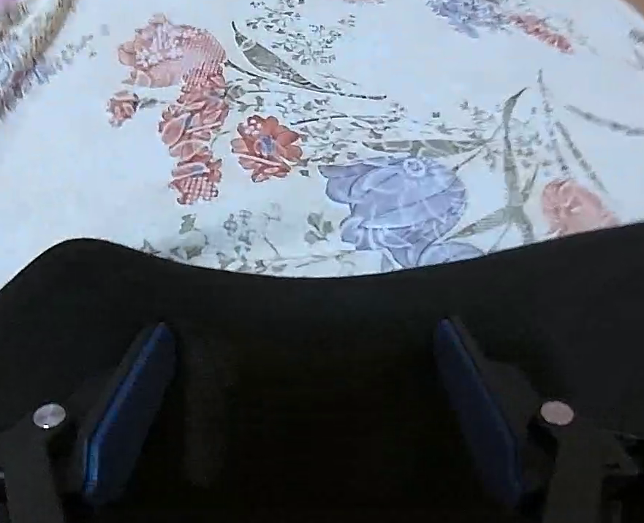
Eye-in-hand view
| range to point [533, 43] | 22.9 cm |
| range to point [481, 369] | 8.8 cm |
| range to point [319, 440] | 9.9 cm |
| range to point [154, 14] | 20.8 cm |
| range to point [489, 147] | 17.7 cm |
| range to point [319, 415] | 10.2 cm |
